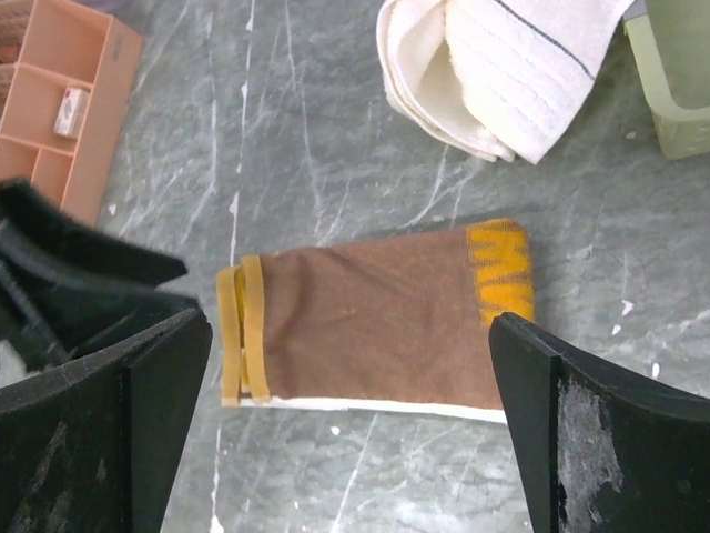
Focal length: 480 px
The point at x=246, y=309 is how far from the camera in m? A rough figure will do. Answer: Roughly 0.41 m from the viewpoint.
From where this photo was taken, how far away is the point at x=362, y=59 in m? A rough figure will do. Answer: Somewhere near 0.43 m.
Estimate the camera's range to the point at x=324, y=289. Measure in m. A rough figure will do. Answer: Estimated at 0.38 m.
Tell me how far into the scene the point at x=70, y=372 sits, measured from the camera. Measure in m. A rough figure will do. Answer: Looks like 0.10 m.
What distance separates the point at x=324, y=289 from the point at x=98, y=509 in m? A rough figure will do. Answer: It comes to 0.29 m.
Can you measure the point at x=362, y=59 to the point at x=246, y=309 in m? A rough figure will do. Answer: That's roughly 0.24 m.
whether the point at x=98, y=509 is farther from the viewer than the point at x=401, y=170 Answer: no
